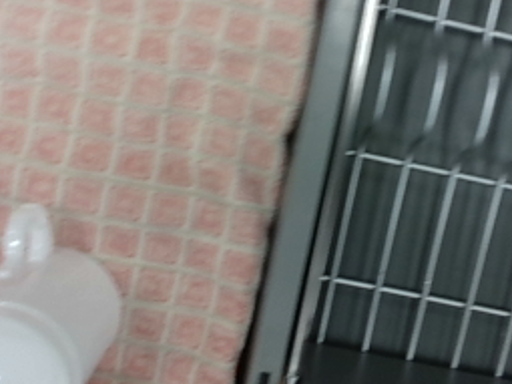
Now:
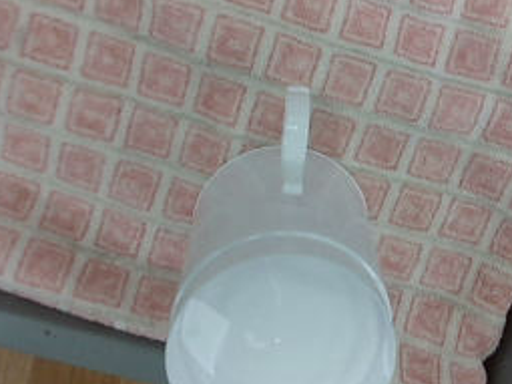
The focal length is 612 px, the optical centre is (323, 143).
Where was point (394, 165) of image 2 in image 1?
[133, 254]
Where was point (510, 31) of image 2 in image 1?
[195, 151]
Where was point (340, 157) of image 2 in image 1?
[90, 252]
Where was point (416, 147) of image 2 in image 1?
[146, 239]
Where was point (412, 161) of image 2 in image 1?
[145, 250]
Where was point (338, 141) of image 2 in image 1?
[85, 241]
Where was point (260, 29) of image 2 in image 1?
[14, 167]
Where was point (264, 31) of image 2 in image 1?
[17, 168]
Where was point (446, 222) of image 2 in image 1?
[178, 293]
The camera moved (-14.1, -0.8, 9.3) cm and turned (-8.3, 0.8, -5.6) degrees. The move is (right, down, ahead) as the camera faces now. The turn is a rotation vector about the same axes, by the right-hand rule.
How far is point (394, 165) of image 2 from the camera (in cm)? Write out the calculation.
In image 1: (133, 254)
Lens distortion: small
Corrected for the turn = (133, 254) rotated by (8.3, -0.8, 5.6) degrees = (121, 145)
Parallax in x = 121 - 394 = -273 px
Pixels from centre = 121 - 323 = -202 px
Depth = (focal length * move right - pixels from centre * move ahead) / parallax = (612 * (-14.1) - (-202) * 9.3) / (-273) = (-8629.2 - (-1878.6)) / (-273) = -6750.6 / (-273) = 24.7 cm
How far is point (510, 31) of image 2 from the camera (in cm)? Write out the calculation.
In image 1: (195, 151)
Lens distortion: small
Corrected for the turn = (195, 151) rotated by (8.3, -0.8, 5.6) degrees = (189, 49)
Parallax in x = 189 - 510 = -321 px
Pixels from centre = 189 - 323 = -134 px
Depth = (focal length * move right - pixels from centre * move ahead) / parallax = (612 * (-14.1) - (-134) * 9.3) / (-321) = (-8629.2 - (-1246.2)) / (-321) = -7383 / (-321) = 23.0 cm
